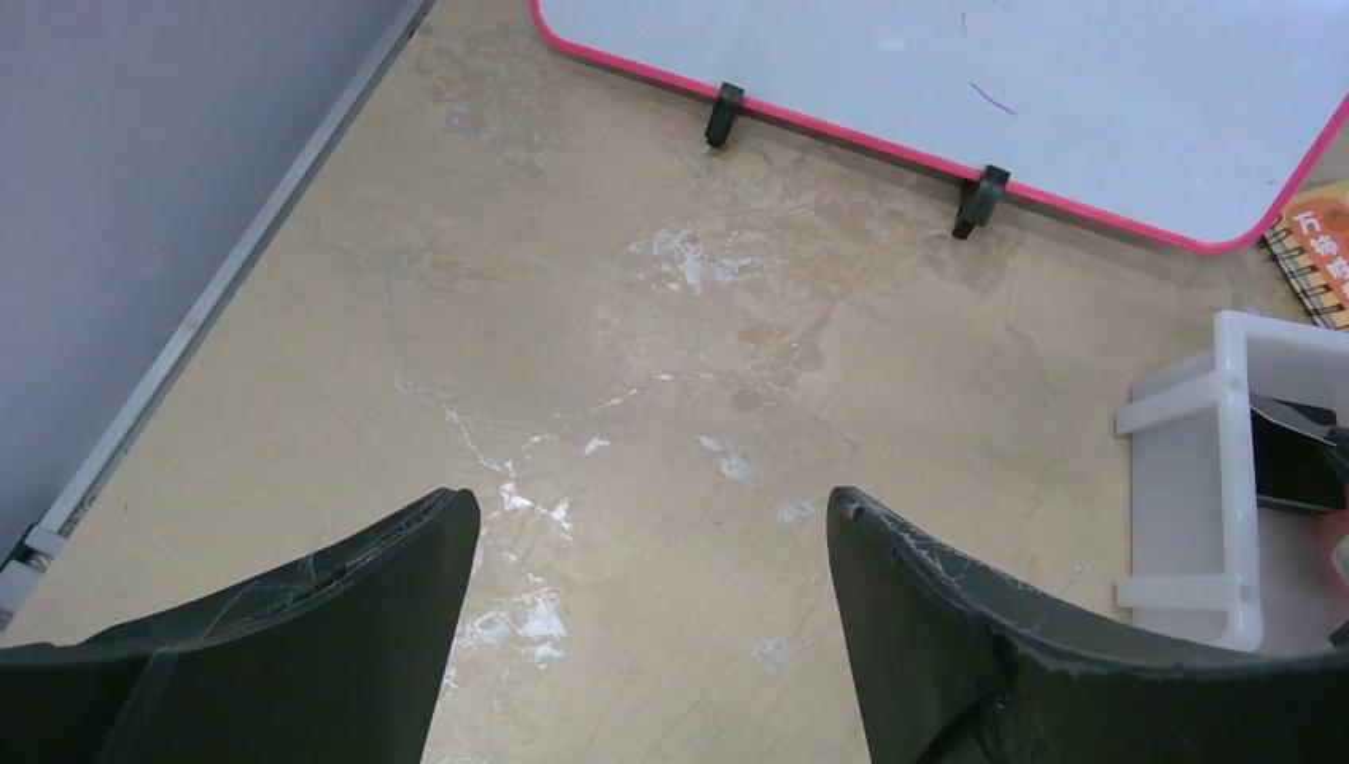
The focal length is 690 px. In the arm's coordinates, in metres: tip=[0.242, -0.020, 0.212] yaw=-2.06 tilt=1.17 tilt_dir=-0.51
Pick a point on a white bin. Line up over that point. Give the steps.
White bin: at (1185, 478)
Spot straight below the gripper: (651, 573)
Offset right in the image ≈ 0.245 m
Offset up in the image ≈ 0.038 m
Image right, in the arm's axes = (cos(yaw), sin(yaw)) = (cos(-2.06), sin(-2.06)) = (-0.470, -0.883)
Image up, in the arm's axes = (-sin(yaw), cos(yaw)) = (0.883, -0.470)
Move = offset right · image right + offset up · image up = 0.245 · (-0.470, -0.883) + 0.038 · (0.883, -0.470) = (-0.082, -0.234) m
Target = tip + move = (0.242, -0.020) + (-0.082, -0.234) = (0.160, -0.254) m
Length of the move = √((-0.082)² + (-0.234)²) = 0.248 m
Lined up before moving (within 0.02 m)? 0.248 ≥ 0.02, so no
